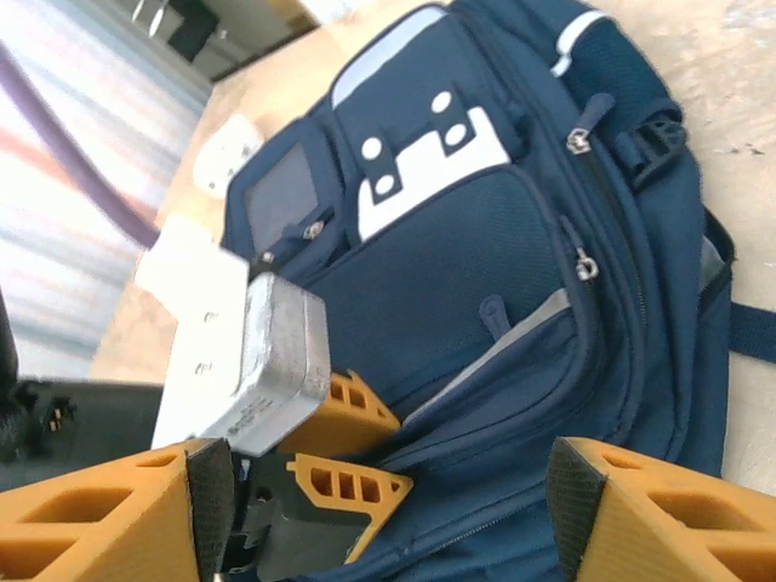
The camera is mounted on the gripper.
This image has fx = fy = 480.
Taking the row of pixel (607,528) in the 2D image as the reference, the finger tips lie above it.
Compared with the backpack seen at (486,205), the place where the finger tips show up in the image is lower.
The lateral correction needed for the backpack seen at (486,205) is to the right.
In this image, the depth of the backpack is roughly 24.9 centimeters.
